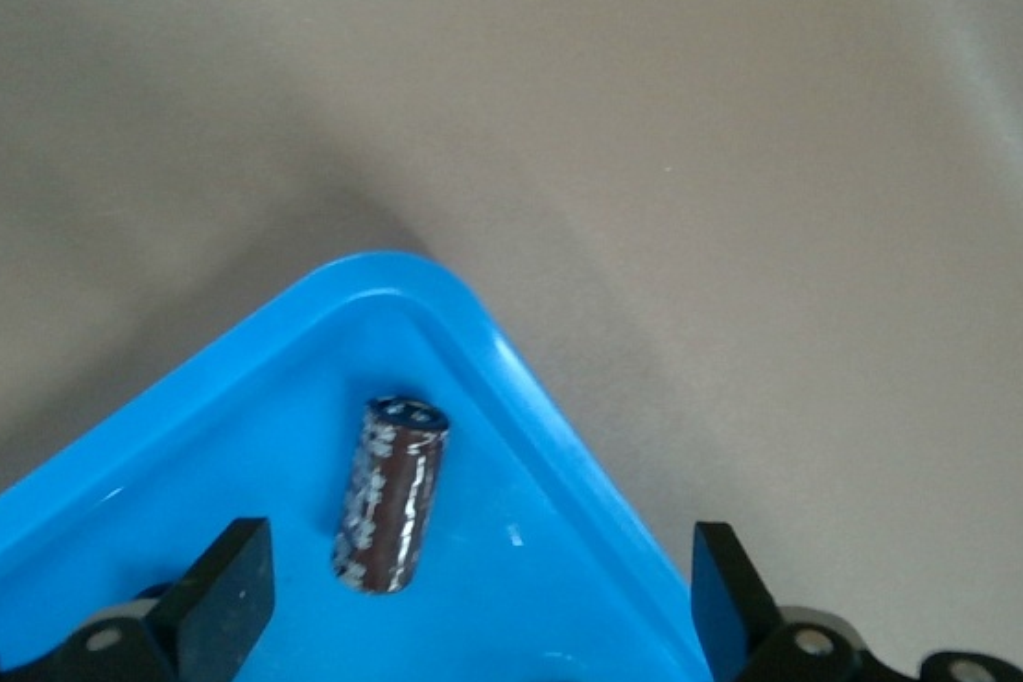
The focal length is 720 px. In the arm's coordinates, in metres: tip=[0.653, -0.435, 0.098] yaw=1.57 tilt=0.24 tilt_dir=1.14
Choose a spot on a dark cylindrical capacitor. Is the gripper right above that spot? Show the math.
Dark cylindrical capacitor: at (404, 430)
Spot straight below the gripper: (446, 438)
Offset right in the image ≈ -0.013 m
Offset up in the image ≈ 0.006 m
Image right, in the arm's axes = (cos(yaw), sin(yaw)) = (cos(1.57), sin(1.57)) = (0.001, 1.000)
Image up, in the arm's axes = (-sin(yaw), cos(yaw)) = (-1.000, 0.001)
Move = offset right · image right + offset up · image up = -0.013 · (0.001, 1.000) + 0.006 · (-1.000, 0.001) = (-0.006, -0.013) m
Goal = tip + move = (0.653, -0.435) + (-0.006, -0.013) = (0.647, -0.448) m
Length of the move = √((-0.006)² + (-0.013)²) = 0.014 m
Lined up (within 0.02 m)? 0.014 < 0.02, so yes
